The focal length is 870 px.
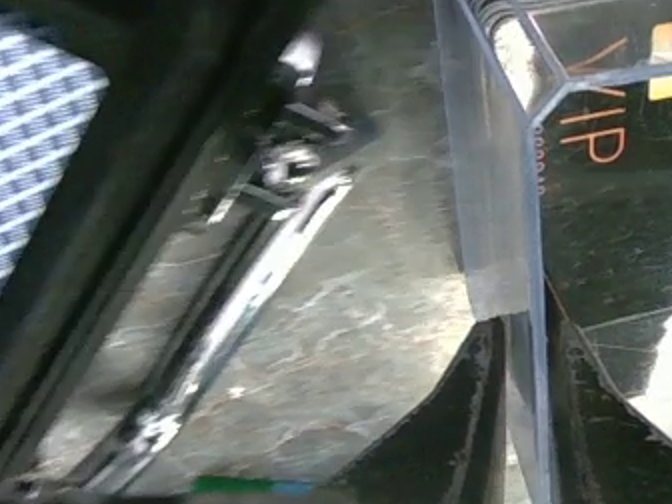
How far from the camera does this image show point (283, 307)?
0.635 feet

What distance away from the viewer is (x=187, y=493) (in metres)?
0.23

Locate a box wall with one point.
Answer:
(495, 211)

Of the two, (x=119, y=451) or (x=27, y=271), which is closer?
(x=27, y=271)

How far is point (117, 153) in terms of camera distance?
0.401 feet

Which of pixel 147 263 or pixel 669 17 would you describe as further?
pixel 147 263

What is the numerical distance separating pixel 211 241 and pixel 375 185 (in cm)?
3.3

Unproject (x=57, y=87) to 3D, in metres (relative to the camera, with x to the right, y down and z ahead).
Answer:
(-0.036, -0.022, 0.126)

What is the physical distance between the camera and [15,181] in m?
0.13

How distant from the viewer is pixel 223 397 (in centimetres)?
20.9

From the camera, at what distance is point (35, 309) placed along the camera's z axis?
13.8 centimetres

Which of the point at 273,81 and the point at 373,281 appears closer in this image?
the point at 273,81

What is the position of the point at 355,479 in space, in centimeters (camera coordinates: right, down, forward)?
(0.2, 2.2, 8.6)

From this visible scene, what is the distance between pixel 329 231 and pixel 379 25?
0.05 m

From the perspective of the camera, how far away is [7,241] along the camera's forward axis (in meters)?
0.14

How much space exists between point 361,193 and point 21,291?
0.06m

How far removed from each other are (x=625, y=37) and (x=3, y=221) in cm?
9.2

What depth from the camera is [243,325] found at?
0.18 m
